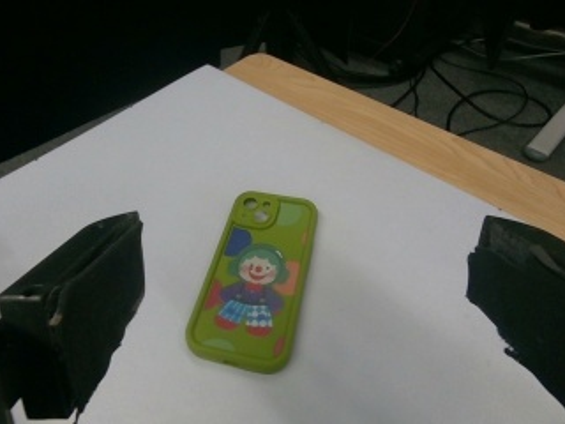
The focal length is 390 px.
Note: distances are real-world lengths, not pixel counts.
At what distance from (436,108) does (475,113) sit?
0.452ft

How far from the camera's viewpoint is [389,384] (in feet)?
0.836

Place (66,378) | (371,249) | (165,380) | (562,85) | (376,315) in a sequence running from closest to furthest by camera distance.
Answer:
(66,378) → (165,380) → (376,315) → (371,249) → (562,85)

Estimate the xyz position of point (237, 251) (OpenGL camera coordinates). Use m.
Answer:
(-0.037, -0.032, -0.312)

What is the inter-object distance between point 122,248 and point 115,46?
125.9 cm

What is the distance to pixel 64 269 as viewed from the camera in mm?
64

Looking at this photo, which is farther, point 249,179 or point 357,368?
point 249,179

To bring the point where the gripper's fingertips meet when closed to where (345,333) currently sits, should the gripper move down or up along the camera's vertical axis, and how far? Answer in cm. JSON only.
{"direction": "down", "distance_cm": 8.1}

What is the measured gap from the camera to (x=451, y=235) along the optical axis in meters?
0.330

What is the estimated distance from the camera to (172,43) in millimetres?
1259

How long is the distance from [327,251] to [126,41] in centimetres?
111.5

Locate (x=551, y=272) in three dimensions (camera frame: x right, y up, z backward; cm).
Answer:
(4.9, -1.1, -7.2)

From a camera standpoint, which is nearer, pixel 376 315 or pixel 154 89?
pixel 376 315

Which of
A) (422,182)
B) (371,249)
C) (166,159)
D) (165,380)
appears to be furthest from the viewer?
(166,159)

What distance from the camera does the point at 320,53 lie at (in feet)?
4.705

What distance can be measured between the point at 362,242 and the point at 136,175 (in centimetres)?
23.4

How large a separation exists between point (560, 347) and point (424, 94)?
1.642 m

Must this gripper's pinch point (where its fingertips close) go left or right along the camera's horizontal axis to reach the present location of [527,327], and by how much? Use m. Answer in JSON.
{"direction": "right", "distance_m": 0.044}

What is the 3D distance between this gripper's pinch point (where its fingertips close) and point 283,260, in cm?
19.6

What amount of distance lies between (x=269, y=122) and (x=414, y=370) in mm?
290

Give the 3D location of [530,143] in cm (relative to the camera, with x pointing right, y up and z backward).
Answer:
(81.7, 22.4, -128.9)

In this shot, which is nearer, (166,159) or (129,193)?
(129,193)

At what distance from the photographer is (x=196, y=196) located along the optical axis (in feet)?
1.201

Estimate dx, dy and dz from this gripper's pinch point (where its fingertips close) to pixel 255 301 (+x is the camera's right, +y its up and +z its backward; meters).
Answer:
(-0.025, -0.060, -0.171)

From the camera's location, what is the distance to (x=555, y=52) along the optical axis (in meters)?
1.660

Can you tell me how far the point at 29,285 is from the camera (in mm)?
60

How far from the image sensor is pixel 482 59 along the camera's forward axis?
5.472 feet
